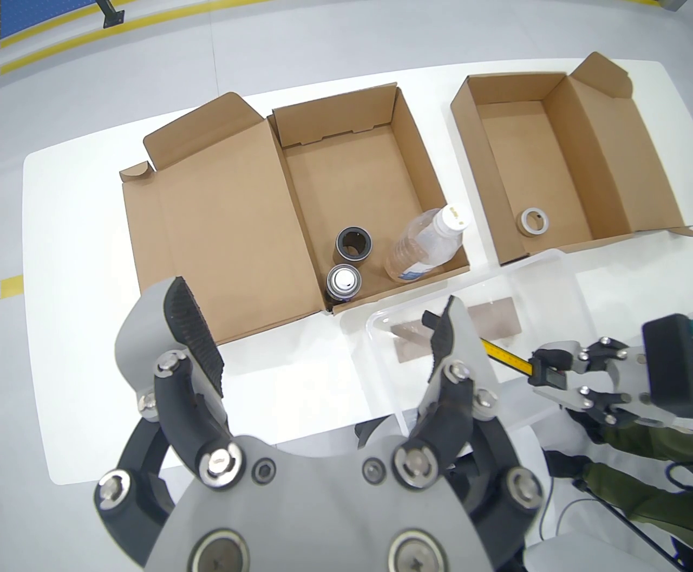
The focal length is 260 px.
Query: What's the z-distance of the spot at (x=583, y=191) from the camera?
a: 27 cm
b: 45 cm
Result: b
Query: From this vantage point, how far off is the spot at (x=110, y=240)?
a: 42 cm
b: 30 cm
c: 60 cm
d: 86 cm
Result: a
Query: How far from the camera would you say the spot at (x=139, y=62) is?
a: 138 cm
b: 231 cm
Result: a
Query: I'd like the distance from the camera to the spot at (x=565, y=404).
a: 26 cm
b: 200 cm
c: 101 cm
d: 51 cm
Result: a
